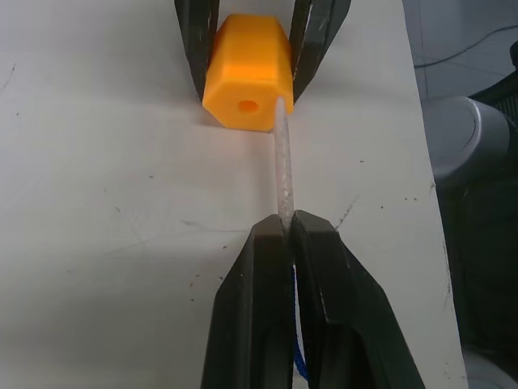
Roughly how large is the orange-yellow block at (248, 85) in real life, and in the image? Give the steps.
True size ≈ 3.9 cm
Edges: (245, 129), (254, 15)
Apparent size = √((254 - 245)² + (129 - 15)²) = 114 px
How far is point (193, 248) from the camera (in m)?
0.108
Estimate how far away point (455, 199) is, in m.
0.303
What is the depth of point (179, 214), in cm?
11.1
